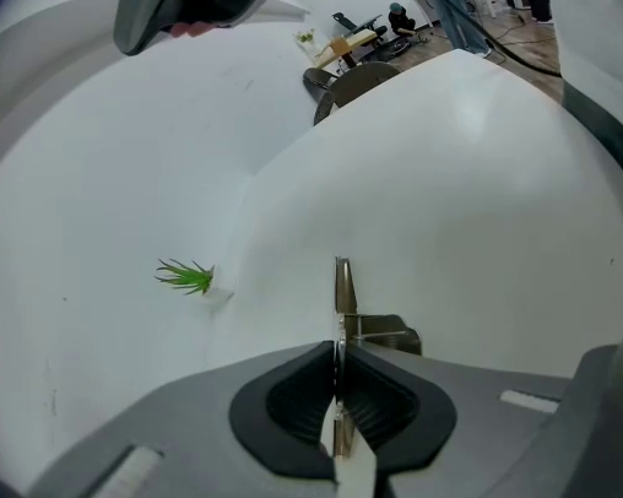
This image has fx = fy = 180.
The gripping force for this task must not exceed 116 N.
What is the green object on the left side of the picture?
A small spiky plant
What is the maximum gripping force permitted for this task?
116 N
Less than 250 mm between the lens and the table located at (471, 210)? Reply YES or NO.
YES
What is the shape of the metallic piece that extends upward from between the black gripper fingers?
It is long and narrow.
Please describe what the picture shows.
A gripper with black fingers holds a metallic object above a white table, with a small green plant to the left and chairs in the background.
